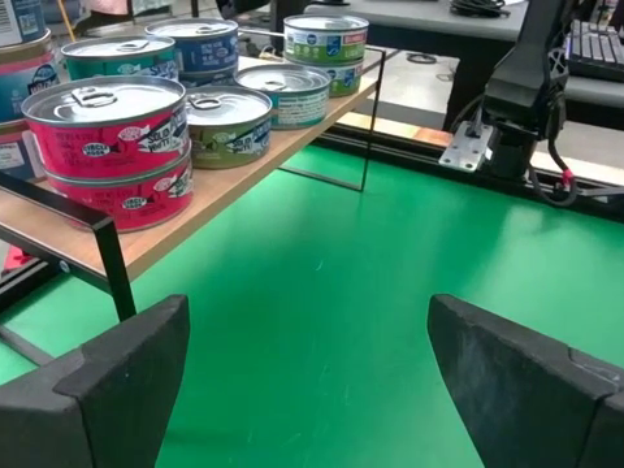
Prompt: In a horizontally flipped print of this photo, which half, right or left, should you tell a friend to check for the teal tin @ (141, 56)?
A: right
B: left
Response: A

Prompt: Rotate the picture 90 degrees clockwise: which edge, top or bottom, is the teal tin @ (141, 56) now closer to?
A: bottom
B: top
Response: B

